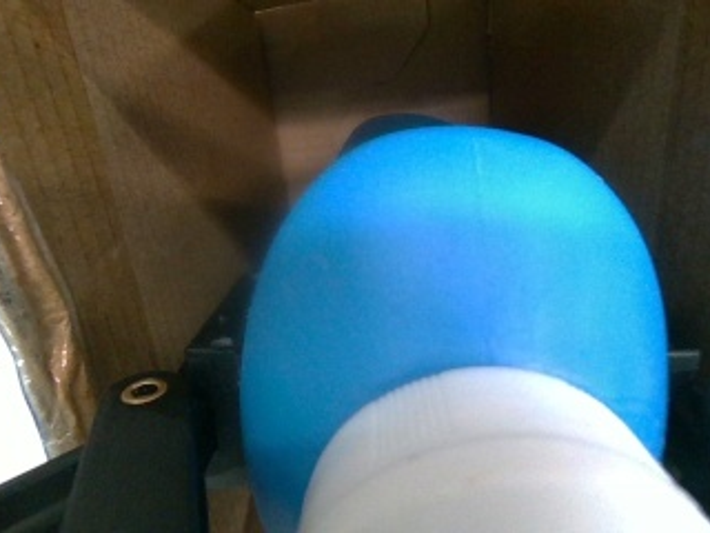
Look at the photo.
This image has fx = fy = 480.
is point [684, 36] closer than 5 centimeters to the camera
No.
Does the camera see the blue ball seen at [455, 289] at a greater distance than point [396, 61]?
No.
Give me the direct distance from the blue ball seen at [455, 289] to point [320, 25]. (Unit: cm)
About 16.4 centimeters.
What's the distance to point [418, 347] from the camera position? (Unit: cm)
About 7.4 centimeters.
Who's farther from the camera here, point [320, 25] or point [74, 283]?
Point [320, 25].
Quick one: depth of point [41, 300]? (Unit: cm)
About 6.4 centimeters.
